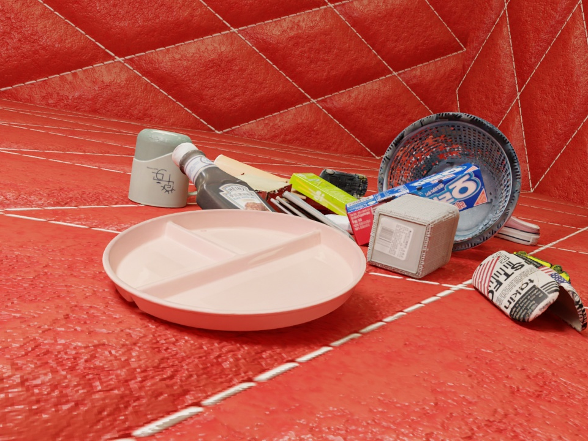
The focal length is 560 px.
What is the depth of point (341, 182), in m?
1.117
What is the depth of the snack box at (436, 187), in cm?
84.1
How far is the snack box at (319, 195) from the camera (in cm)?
102.7
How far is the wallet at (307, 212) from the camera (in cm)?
69.1
